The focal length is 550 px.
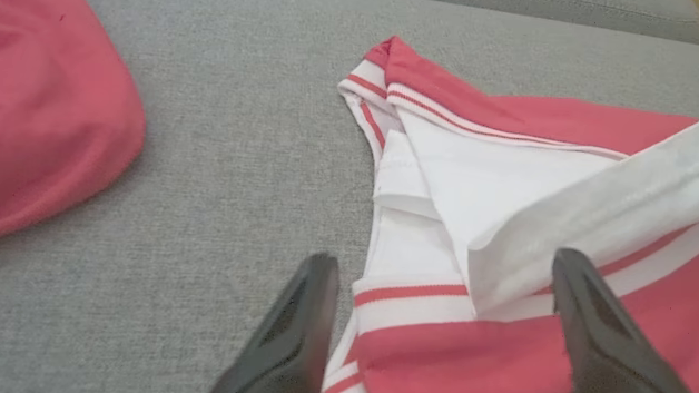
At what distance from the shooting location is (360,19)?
1.103 feet

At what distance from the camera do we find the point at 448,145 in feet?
0.739

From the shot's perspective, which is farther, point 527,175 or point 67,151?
point 527,175

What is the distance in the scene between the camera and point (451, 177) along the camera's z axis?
21.0cm

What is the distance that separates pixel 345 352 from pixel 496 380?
45 mm

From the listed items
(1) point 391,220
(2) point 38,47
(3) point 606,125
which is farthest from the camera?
(3) point 606,125

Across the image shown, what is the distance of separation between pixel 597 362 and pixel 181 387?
116 mm

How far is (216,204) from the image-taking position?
0.201 metres

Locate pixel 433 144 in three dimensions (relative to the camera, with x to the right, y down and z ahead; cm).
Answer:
(3.5, -2.2, 22.5)

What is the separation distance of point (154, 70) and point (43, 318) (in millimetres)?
131

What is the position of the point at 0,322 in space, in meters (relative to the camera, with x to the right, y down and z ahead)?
(-0.095, 0.035, 0.162)

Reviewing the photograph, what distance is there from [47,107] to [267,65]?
4.11 inches

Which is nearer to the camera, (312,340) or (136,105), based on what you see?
(312,340)

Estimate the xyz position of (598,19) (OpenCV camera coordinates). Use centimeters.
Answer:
(27.7, -20.0, 57.9)

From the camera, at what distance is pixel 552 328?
0.546 feet

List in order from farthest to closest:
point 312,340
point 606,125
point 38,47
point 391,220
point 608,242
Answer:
point 606,125 > point 38,47 > point 391,220 > point 608,242 > point 312,340

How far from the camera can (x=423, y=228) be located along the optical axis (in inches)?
7.66

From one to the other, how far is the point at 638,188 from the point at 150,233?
0.534 ft

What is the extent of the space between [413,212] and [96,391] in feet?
0.368

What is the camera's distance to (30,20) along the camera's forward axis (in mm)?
254

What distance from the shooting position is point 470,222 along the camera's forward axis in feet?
0.628

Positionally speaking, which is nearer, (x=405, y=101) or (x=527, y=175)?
(x=527, y=175)

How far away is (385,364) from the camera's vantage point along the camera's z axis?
0.152 meters
